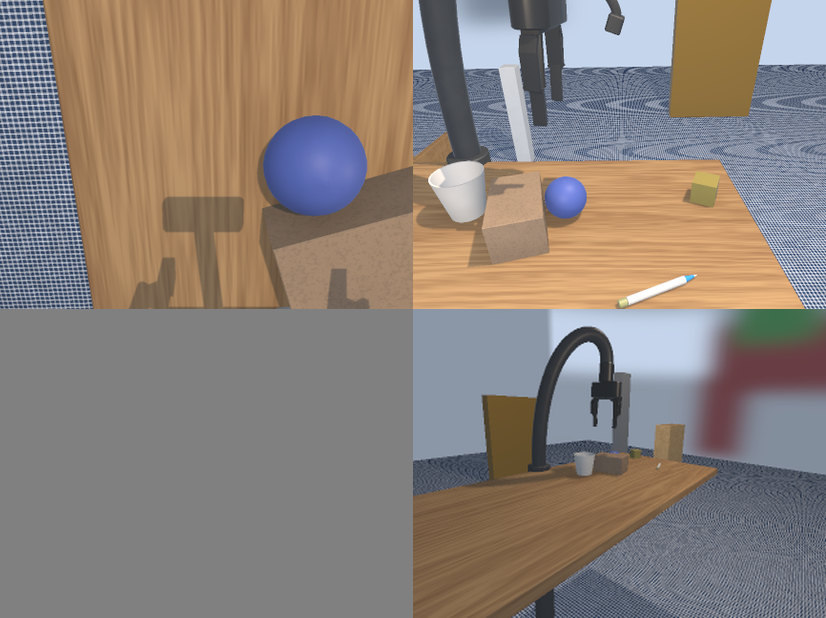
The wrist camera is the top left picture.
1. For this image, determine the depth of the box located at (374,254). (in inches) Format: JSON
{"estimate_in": 9.6}
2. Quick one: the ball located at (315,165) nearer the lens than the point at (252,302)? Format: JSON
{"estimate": true}
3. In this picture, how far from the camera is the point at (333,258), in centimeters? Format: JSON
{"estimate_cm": 24.6}
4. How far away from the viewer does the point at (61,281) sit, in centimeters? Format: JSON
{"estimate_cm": 120.4}
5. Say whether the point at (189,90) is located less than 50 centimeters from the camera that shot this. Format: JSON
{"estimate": true}
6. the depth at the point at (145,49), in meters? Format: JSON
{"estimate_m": 0.279}
